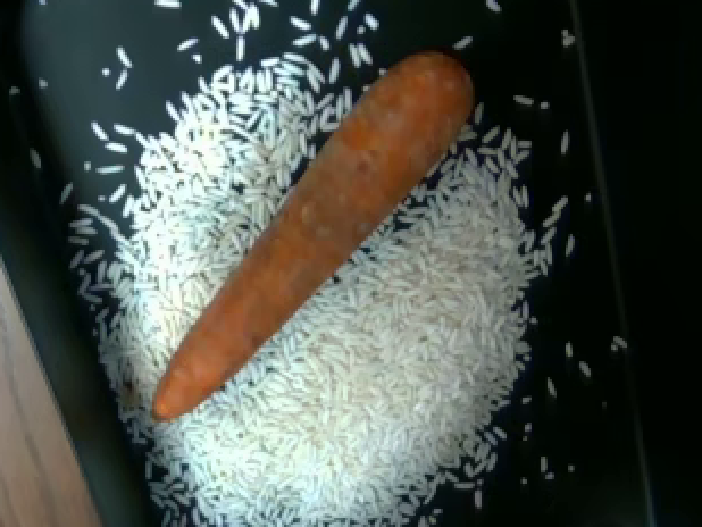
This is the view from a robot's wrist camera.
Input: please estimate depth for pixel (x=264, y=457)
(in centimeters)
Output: 24 centimeters.
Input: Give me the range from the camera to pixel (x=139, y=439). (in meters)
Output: 0.22 meters.
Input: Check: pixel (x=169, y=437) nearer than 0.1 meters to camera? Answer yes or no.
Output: No.
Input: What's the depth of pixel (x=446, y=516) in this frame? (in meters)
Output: 0.26 meters.
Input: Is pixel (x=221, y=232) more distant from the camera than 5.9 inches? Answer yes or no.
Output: Yes.
